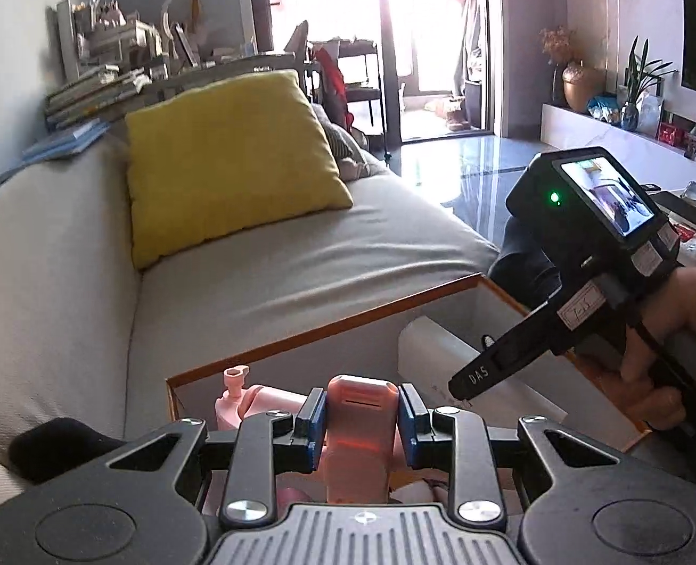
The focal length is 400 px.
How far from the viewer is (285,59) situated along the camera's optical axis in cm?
102.3

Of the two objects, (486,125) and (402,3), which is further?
(486,125)

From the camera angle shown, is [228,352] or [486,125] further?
[486,125]

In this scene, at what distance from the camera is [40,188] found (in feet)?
1.68

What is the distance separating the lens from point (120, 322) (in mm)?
559

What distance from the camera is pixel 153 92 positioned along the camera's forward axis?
0.92 metres

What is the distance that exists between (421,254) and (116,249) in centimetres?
53.6

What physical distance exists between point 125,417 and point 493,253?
2.017 ft

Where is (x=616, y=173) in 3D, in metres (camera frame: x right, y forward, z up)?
(0.139, 0.171, 0.059)

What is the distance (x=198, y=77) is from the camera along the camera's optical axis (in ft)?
3.15

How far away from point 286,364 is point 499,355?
0.19 metres

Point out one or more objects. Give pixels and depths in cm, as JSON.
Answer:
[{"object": "yellow cushion", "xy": [227, 158], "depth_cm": 76.7}]

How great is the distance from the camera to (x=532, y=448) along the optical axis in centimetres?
8.0

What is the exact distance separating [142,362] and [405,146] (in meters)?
2.48

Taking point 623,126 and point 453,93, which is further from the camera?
point 453,93

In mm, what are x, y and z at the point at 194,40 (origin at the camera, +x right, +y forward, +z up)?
(-763, 1642, 1210)

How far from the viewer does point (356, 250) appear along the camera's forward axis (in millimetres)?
656

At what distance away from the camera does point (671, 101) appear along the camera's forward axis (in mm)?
1675
